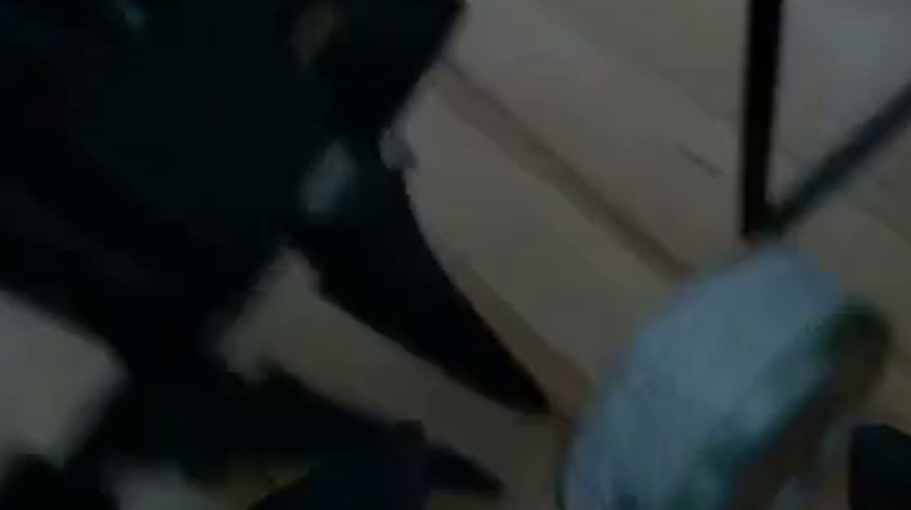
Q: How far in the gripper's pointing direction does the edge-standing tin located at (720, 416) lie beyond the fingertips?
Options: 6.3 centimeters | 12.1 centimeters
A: 6.3 centimeters
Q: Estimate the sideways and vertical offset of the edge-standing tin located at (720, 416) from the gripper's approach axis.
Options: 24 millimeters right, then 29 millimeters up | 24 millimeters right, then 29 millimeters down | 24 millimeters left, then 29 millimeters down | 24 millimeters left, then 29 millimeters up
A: 24 millimeters right, then 29 millimeters down
